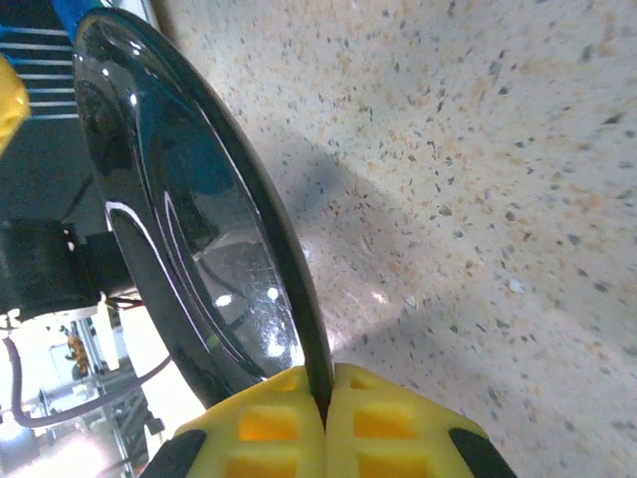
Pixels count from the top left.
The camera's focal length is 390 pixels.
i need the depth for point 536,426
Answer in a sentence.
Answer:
The distance from the camera to point 536,426 is 11.3 cm.
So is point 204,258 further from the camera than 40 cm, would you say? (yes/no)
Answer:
No
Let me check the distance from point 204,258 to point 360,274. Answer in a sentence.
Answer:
The distance of point 204,258 from point 360,274 is about 7.1 cm.
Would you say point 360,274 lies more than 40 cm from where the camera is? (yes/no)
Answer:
No
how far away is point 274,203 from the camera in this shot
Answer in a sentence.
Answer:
The distance between the camera and point 274,203 comes out to 7.2 cm.
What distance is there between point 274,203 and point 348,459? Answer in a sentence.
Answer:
Point 348,459 lies at a distance from point 274,203 of about 4.4 cm.
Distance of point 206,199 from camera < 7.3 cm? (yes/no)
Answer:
No
